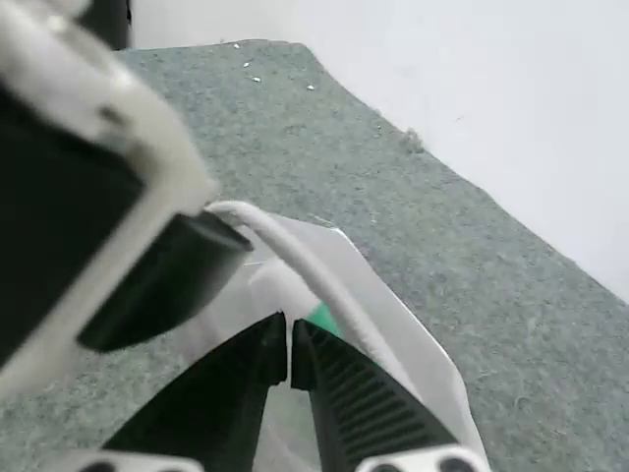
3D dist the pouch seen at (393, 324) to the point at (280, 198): 14.7 centimetres.
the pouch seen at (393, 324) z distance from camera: 25.7 centimetres.
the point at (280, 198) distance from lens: 35.3 centimetres.
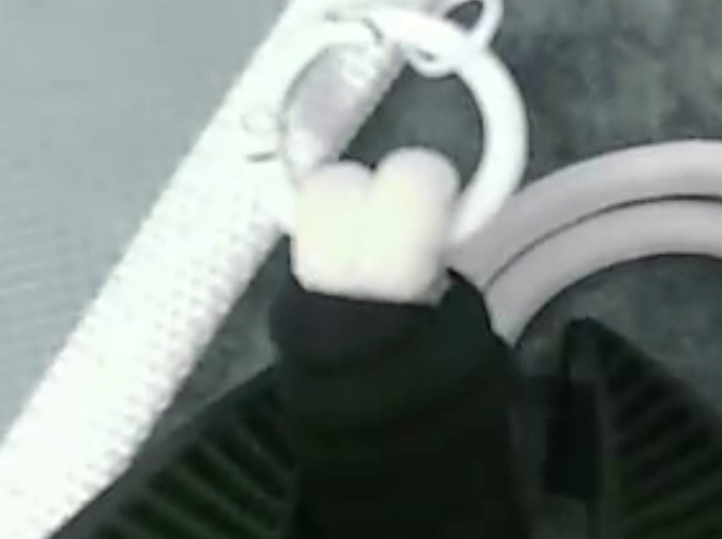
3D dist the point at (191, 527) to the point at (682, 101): 8.5 centimetres.
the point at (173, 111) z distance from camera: 14.9 centimetres.
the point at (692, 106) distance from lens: 14.9 centimetres.
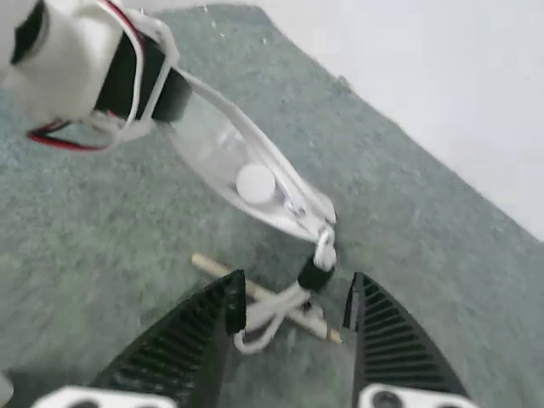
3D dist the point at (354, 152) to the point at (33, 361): 43.2 centimetres.
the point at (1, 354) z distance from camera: 26.8 centimetres.
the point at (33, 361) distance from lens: 27.0 centimetres.
